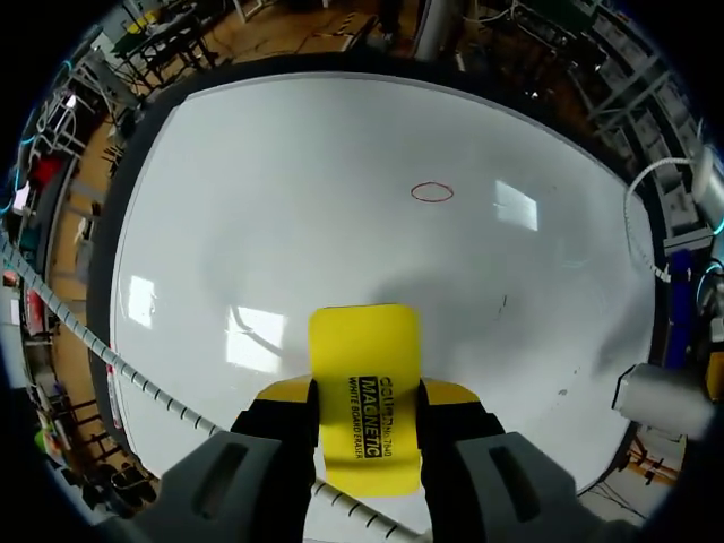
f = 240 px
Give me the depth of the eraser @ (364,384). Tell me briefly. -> Somewhere near 3.7 in.
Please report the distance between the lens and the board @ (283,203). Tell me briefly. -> 7.4 in from the camera.
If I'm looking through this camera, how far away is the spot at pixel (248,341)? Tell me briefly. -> About 6.9 in.
